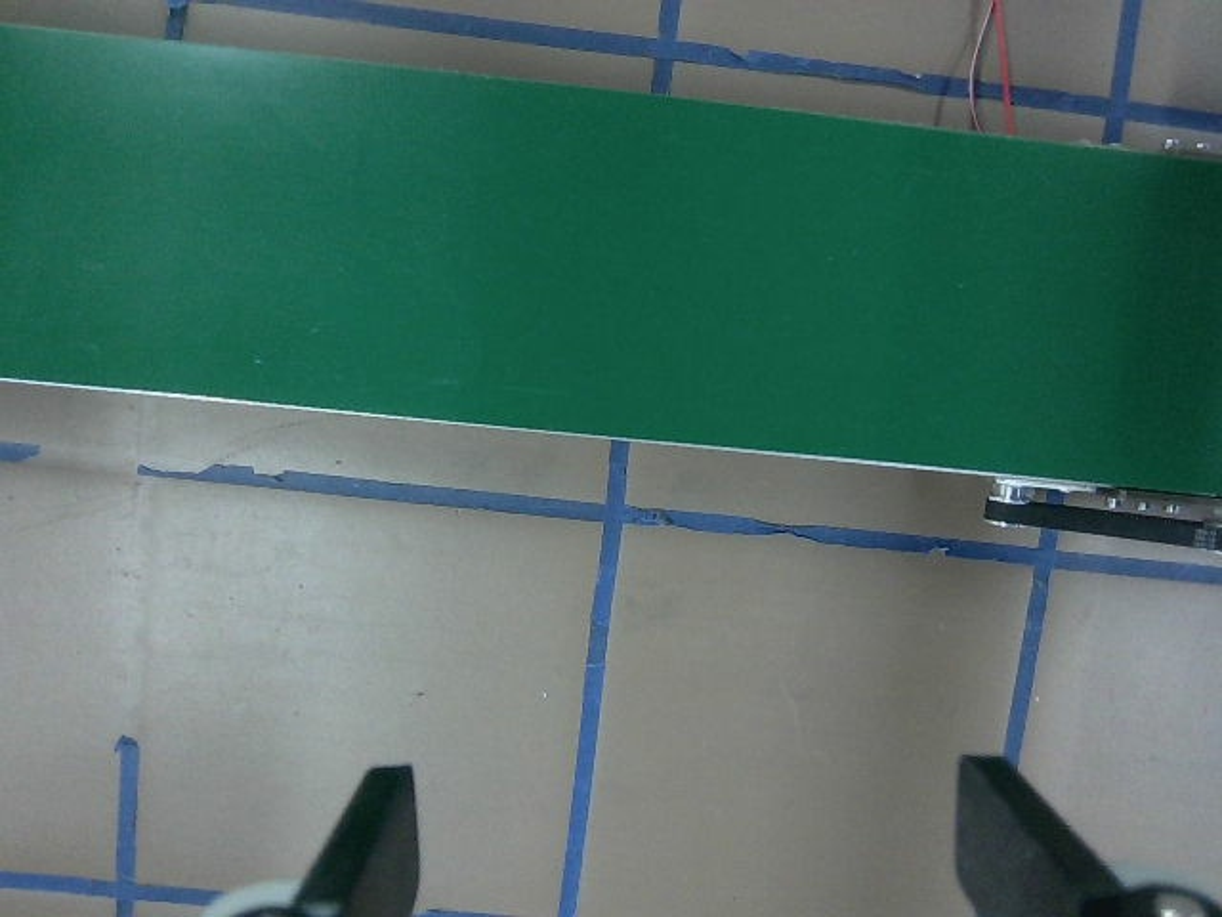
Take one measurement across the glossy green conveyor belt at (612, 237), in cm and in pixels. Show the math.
Actual size ≈ 14.7 cm
Edge pixels: (594, 433), (627, 94)
Size in the image = √((627 - 594)² + (433 - 94)²) = 341 px
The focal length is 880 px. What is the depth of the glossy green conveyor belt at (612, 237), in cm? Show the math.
Distance = focal length · actual size / size in the image = 880 · 14.7 / 341 = 37.9 cm
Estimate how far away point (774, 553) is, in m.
0.476
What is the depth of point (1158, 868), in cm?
50.4
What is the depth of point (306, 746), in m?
0.482
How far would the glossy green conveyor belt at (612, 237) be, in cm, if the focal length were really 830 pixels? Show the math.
Distance = focal length · actual size / size in the image = 830 · 14.7 / 341 = 35.8 cm
